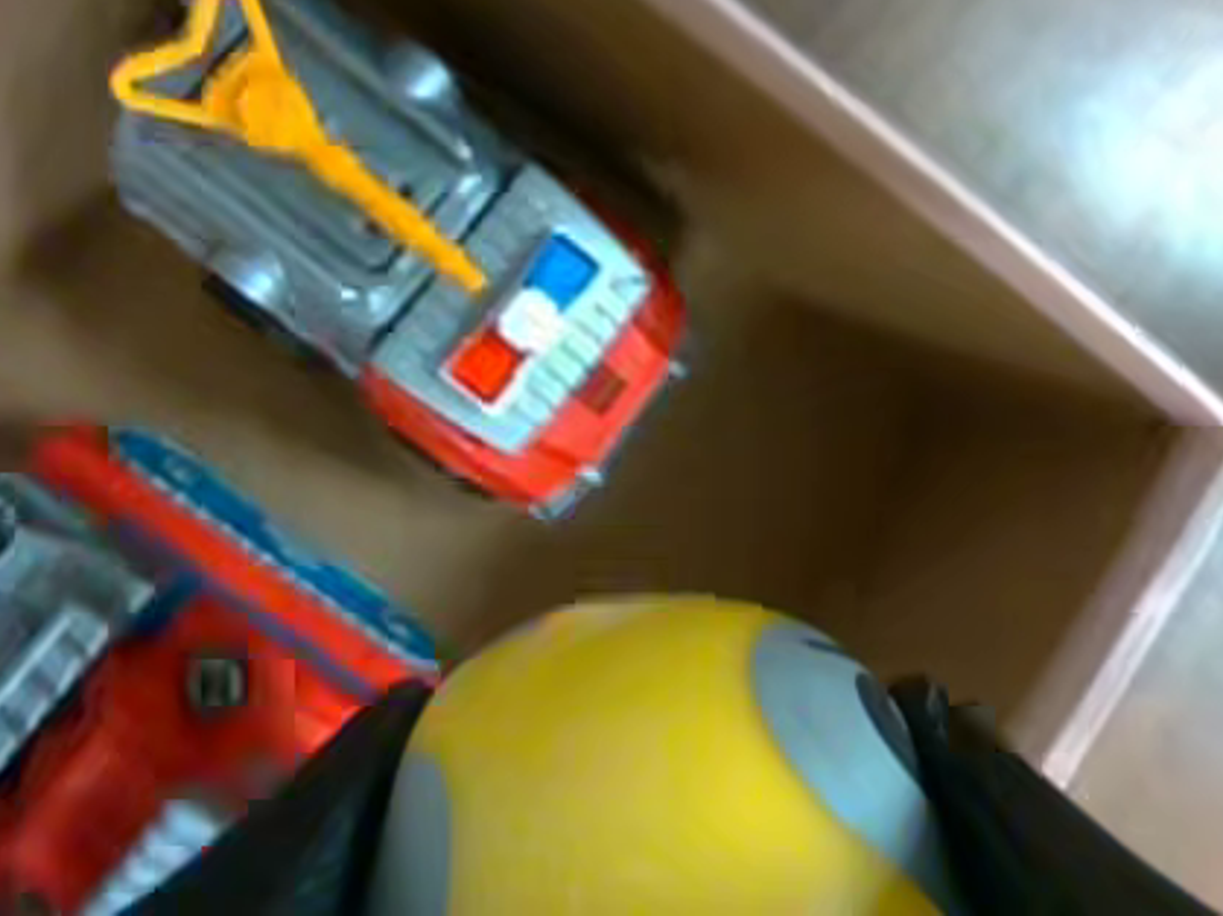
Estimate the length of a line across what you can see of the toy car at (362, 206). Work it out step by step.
Real size ≈ 9.5 cm
Edges: (177, 45), (623, 434)
Apparent size = √((623 - 177)² + (434 - 45)²) = 592 px
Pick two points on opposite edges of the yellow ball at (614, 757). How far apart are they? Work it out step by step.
Real size ≈ 4.0 cm
Edges: (407, 757), (912, 757)
Apparent size = 912 - 407 = 505 px
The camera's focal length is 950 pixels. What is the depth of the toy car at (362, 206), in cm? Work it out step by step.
Distance = focal length · real size / apparent size = 950 · 9.5 / 592 = 15.2 cm
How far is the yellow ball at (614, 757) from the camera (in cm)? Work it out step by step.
Distance = focal length · real size / apparent size = 950 · 4.0 / 505 = 7.5 cm
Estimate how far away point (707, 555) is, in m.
0.232
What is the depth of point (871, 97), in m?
0.240
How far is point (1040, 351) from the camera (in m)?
0.162
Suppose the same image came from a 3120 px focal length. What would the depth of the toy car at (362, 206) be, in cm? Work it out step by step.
Distance = focal length · real size / apparent size = 3120 · 9.5 / 592 = 50.1 cm
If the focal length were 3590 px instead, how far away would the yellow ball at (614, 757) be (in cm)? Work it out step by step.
Distance = focal length · real size / apparent size = 3590 · 4.0 / 505 = 28.4 cm
